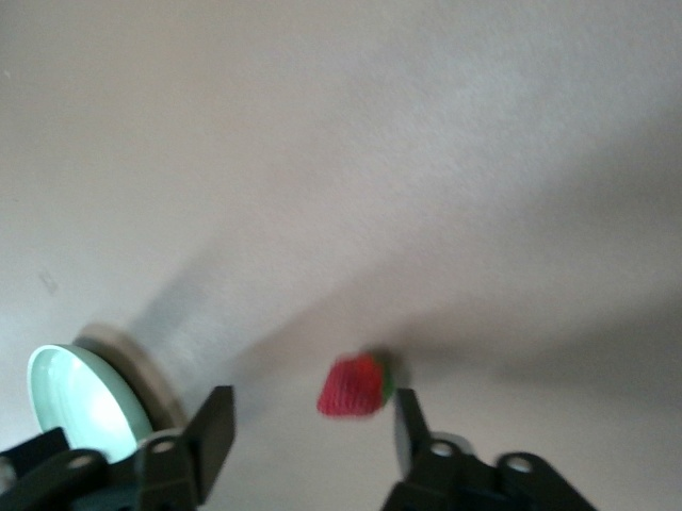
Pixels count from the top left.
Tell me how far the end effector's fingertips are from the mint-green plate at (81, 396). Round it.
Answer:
That's about 35 centimeters.
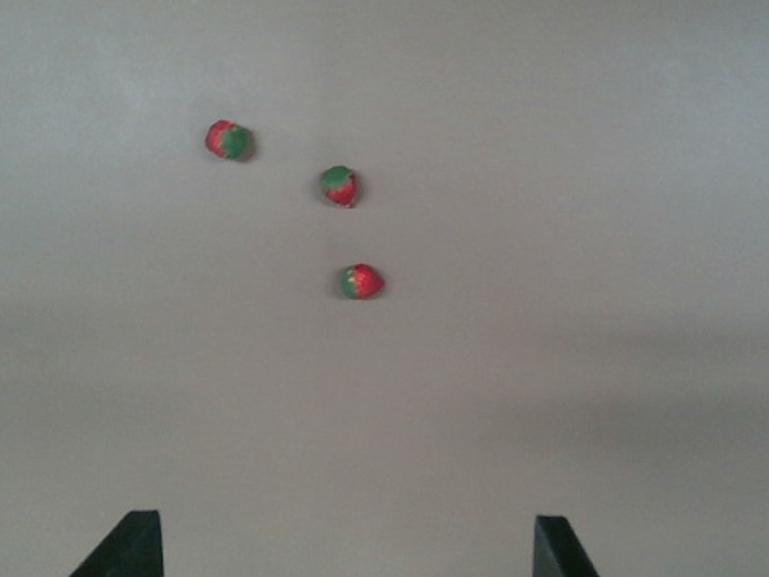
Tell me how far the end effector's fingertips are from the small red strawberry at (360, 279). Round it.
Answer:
That's about 40 centimeters.
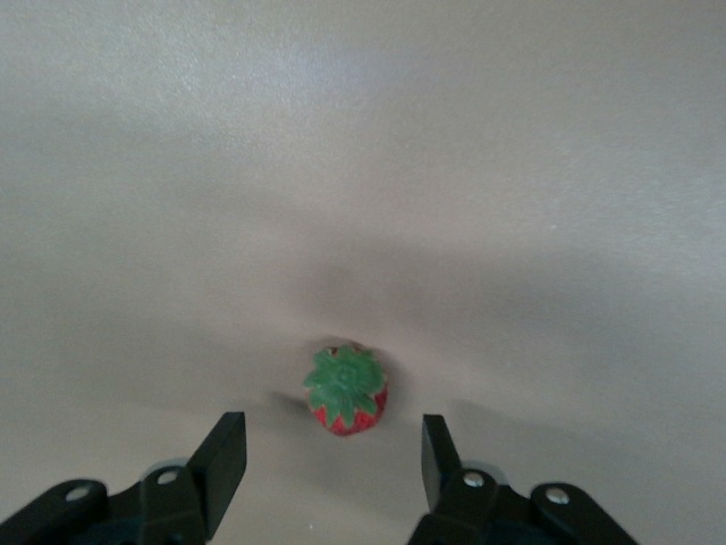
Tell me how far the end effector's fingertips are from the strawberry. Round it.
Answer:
That's about 2 centimeters.
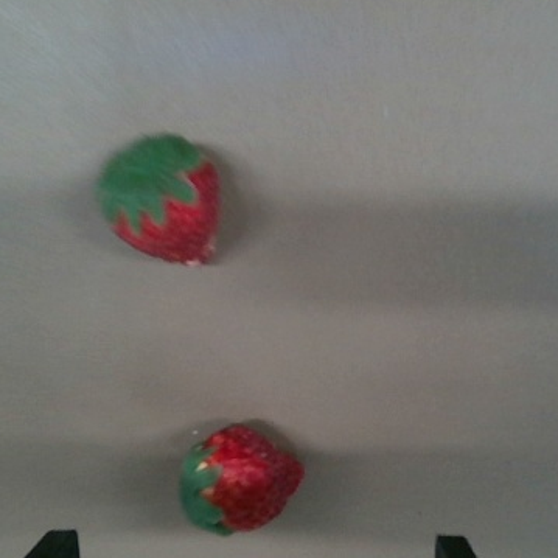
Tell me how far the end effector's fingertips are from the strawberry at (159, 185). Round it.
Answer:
That's about 10 centimeters.
